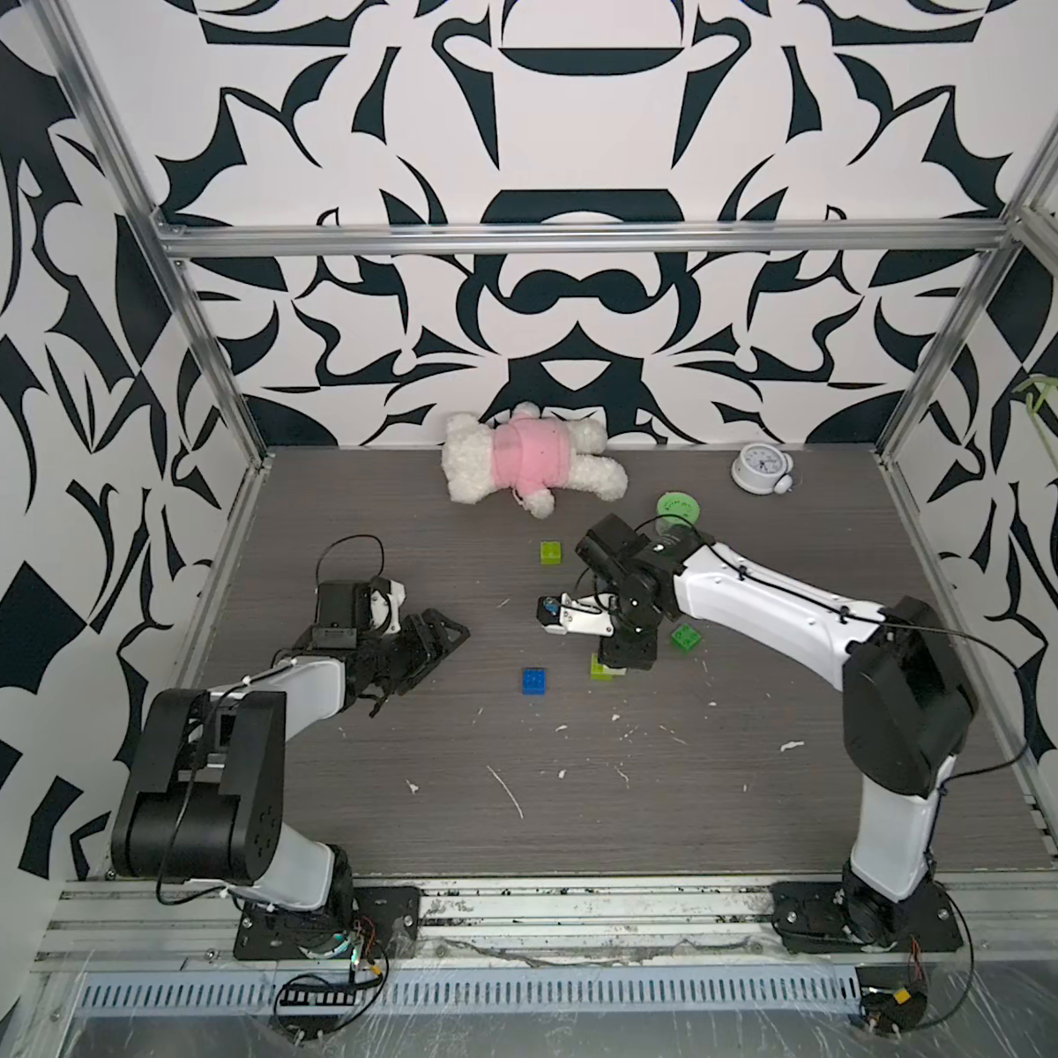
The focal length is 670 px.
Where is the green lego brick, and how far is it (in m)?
(684, 639), 0.968 m
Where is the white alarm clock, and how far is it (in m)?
(757, 467), 1.159 m
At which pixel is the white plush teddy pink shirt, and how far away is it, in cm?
(532, 457), 109.6 cm
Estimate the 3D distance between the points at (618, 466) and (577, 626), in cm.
40.9
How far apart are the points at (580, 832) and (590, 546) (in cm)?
36.5
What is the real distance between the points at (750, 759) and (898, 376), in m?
0.715
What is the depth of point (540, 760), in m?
0.878
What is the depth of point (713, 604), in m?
0.612
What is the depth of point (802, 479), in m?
1.163
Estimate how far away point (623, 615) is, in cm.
76.1
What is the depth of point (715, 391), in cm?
118.6
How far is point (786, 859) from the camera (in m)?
0.802
